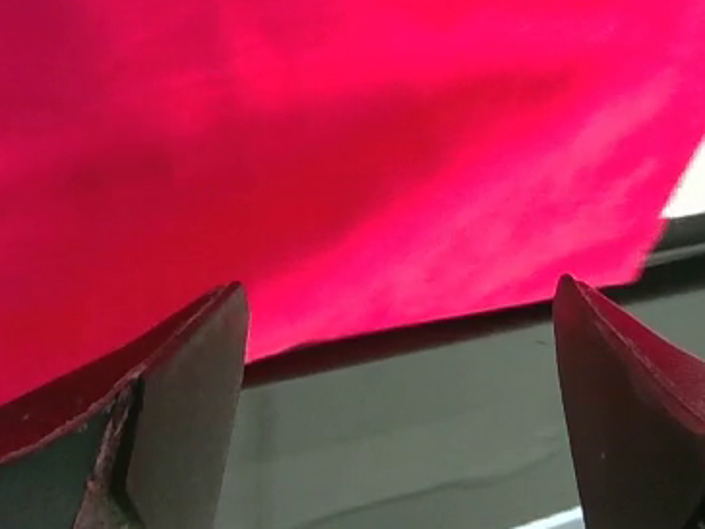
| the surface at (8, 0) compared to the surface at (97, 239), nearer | surface at (8, 0) |
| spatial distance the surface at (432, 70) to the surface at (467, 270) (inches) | 2.6 |
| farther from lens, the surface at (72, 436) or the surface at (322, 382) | surface at (322, 382) |
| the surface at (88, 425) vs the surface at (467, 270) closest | surface at (88, 425) |
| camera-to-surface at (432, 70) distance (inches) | 6.6 |
